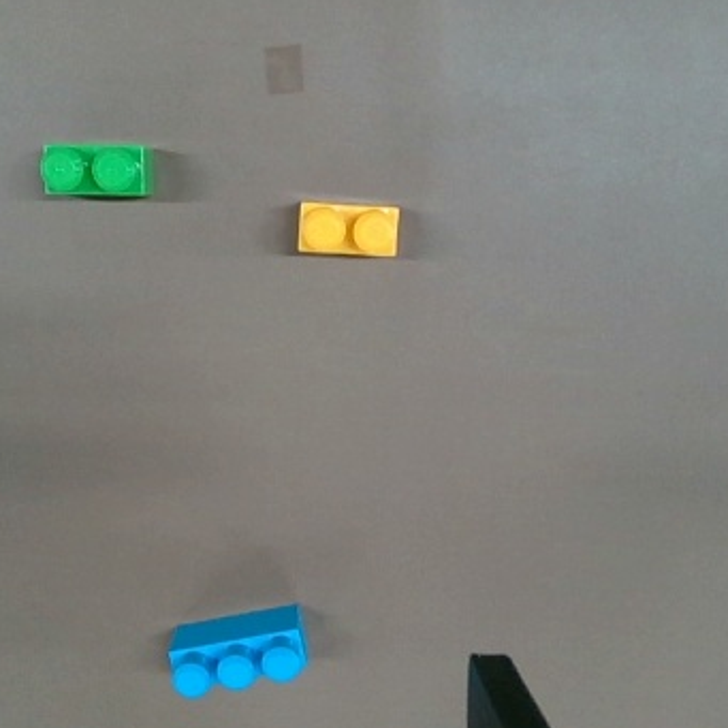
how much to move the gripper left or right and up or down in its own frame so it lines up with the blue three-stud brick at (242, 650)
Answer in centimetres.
1.7 centimetres to the left, then 18.0 centimetres down.

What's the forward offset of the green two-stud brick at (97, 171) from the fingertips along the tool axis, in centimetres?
About 35.4 centimetres.

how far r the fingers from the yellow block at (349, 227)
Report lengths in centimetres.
About 39.2 centimetres.

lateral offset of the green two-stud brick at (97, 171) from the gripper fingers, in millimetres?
102 millimetres to the left.

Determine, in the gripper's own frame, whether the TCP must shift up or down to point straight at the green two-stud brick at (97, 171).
Up.

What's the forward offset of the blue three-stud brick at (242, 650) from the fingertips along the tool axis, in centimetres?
About 40.6 centimetres.

